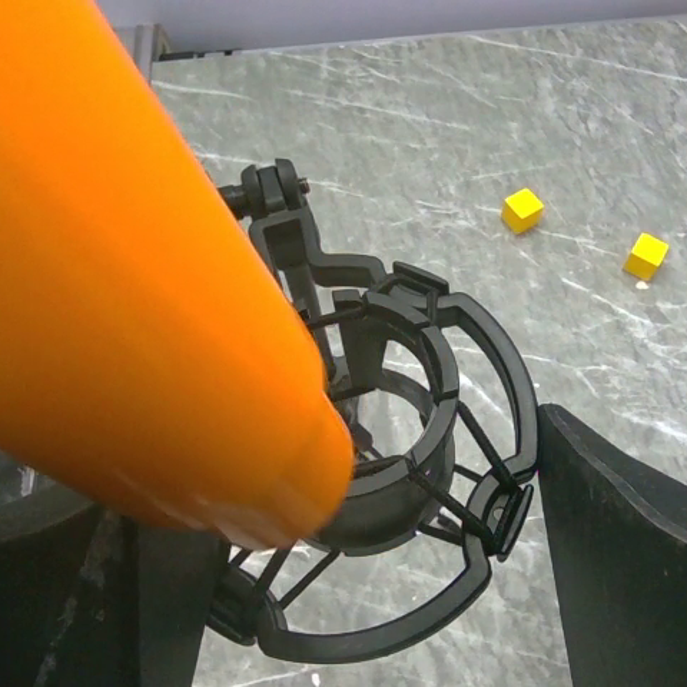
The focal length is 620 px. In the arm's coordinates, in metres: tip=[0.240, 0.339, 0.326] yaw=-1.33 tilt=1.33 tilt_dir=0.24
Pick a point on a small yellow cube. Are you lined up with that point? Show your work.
Small yellow cube: at (523, 206)
Spot straight below the gripper: (400, 567)
Offset right in the image ≈ 0.103 m
Offset up in the image ≈ 0.294 m
Image right, in the arm's axes = (cos(yaw), sin(yaw)) = (cos(-1.33), sin(-1.33)) = (0.238, -0.971)
Image up, in the arm's axes = (-sin(yaw), cos(yaw)) = (0.971, 0.238)
Move = offset right × image right + offset up × image up = 0.103 × (0.238, -0.971) + 0.294 × (0.971, 0.238) = (0.310, -0.030) m
Goal = tip + move = (0.240, 0.339) + (0.310, -0.030) = (0.550, 0.309) m
Distance to move = √(0.310² + (-0.030)²) = 0.311 m
Lined up (within 0.02 m)? 0.311 ≥ 0.02, so no
